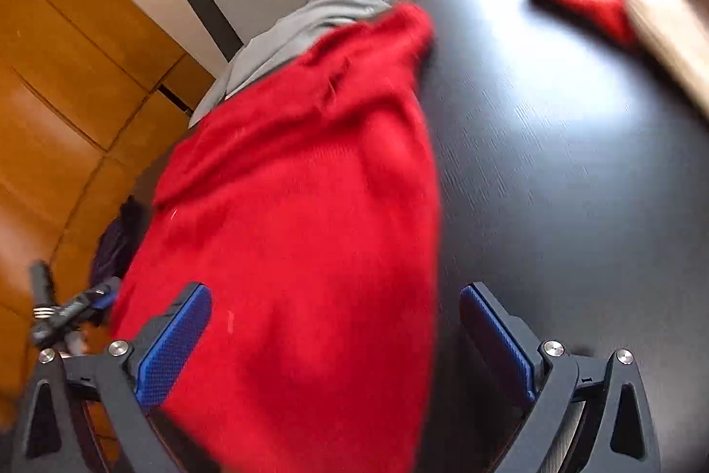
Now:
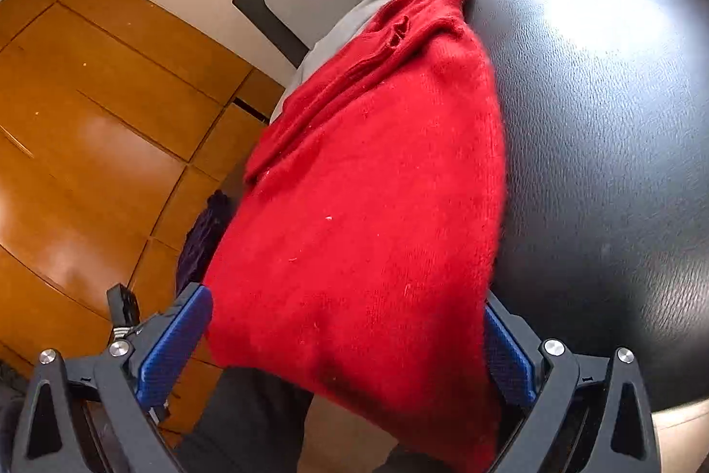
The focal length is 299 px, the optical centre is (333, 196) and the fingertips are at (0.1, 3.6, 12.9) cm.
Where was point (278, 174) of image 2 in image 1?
[183, 224]
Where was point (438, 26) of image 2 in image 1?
[382, 97]
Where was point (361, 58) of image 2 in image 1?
[290, 108]
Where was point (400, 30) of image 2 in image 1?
[336, 81]
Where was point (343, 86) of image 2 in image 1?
[263, 138]
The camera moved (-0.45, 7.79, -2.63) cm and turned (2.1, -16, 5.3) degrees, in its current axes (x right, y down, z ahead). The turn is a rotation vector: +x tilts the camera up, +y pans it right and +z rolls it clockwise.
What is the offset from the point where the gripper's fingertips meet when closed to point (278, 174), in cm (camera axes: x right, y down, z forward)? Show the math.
Same point in image 1: (183, 224)
Lens distortion: large, but it has little effect on this depth
Corrected for the turn = (183, 224) rotated by (-2.1, 16, -5.3) degrees = (280, 241)
Disparity in y = 241 - 174 = 67 px
Pixels from centre = 241 - 196 = 45 px
Depth = (focal length * move down - pixels from centre * move ahead) / disparity = (299 * 7.79 - 45 * (-2.63)) / 67 = (2329.21 - (-118.35)) / 67 = 2447.56 / 67 = 36.5 cm
Right of the camera ≈ -6.9 cm
Down from the camera ≈ -2.6 cm
From the fingertips = (right, down, depth) - fingertips = (-6.9, -2.6, 36.5) - (0.1, 3.6, 12.9) = (-7.0, -6.2, 23.6) cm
Between the fingers? no
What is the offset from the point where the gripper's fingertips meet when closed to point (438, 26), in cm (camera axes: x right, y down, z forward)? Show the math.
Same point in image 1: (382, 97)
Lens distortion: too large to triangulate
Estimated depth ≈ 21.6 cm
Right of the camera ≈ 9.0 cm
Down from the camera ≈ -14.6 cm
From the fingertips = (right, down, depth) - fingertips = (9.0, -14.6, 21.6) - (0.1, 3.6, 12.9) = (8.9, -18.2, 8.7) cm
Between the fingers? no
